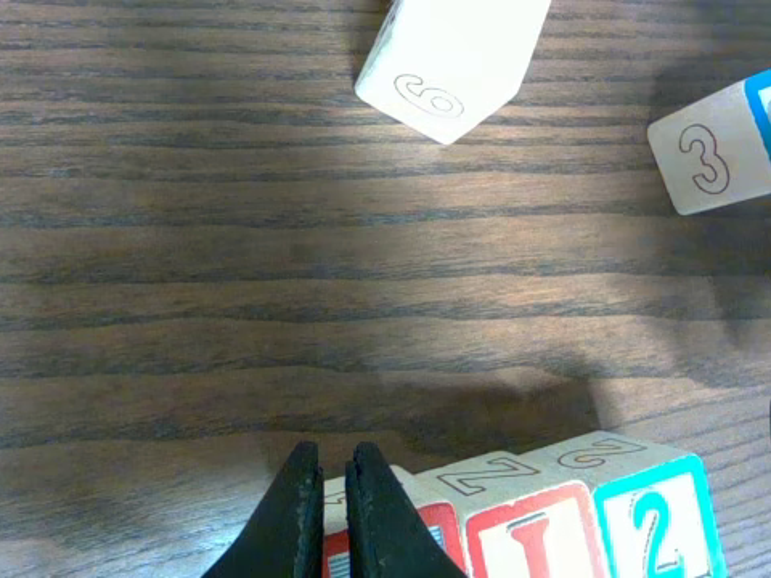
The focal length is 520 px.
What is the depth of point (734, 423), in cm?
15.5
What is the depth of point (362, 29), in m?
0.136
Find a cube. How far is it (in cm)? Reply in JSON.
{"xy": [643, 476], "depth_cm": 11.0}
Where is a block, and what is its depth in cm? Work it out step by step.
Pixel: (747, 143)
Opposite edges: (731, 87), (770, 192)
Size in the image = √((770 − 731)² + (192 − 87)²) = 112 px
Real size ≈ 2.8 cm
Depth = focal length × real size ÷ size in the image = 520 × 2.8 ÷ 112 = 13.0 cm
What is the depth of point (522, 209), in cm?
14.3
